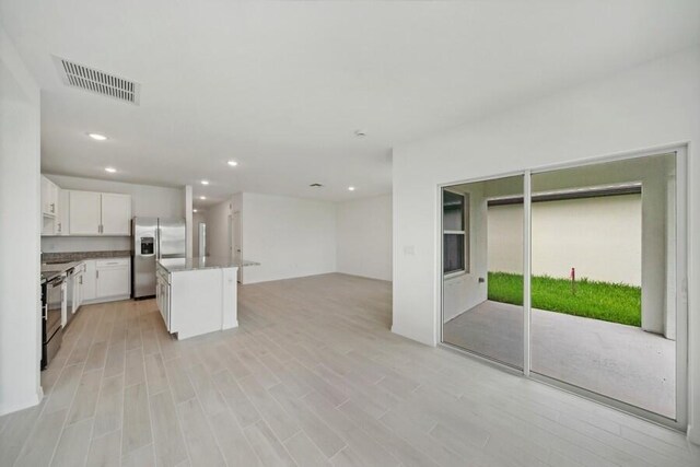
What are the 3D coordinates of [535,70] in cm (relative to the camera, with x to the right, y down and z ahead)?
(144, -126, 188)

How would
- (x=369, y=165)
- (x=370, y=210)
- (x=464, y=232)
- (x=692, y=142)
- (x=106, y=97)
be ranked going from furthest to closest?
(x=370, y=210) → (x=369, y=165) → (x=464, y=232) → (x=106, y=97) → (x=692, y=142)

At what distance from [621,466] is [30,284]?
4.38 m

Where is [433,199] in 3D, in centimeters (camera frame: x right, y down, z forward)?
(105, -42, 304)

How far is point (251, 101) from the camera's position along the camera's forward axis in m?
2.30

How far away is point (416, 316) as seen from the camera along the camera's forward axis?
3.23 m

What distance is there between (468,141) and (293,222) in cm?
624

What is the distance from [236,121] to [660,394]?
4.57 m

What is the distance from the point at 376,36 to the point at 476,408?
2852 millimetres

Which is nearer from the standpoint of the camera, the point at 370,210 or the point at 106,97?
the point at 106,97

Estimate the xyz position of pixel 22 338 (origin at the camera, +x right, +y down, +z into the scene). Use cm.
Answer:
(-260, 83, 193)

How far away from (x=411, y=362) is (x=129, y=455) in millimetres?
2375

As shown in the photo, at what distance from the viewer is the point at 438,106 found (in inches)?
94.7

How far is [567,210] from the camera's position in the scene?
7.68 ft

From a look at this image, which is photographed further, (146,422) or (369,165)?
(369,165)

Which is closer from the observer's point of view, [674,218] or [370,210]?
[674,218]

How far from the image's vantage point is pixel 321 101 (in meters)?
2.31

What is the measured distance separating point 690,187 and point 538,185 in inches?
35.0

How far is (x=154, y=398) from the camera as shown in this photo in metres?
2.08

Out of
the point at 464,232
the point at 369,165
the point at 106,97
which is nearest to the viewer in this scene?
the point at 106,97

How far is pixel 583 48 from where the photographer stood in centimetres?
167

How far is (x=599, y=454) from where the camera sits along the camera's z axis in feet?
5.12

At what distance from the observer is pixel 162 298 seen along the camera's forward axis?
3.71 meters
